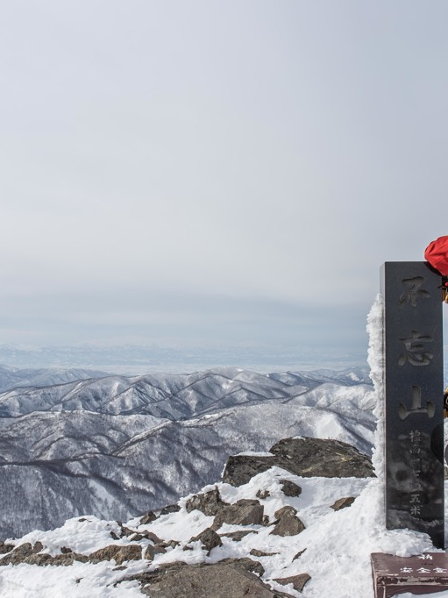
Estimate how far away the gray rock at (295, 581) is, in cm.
463.3
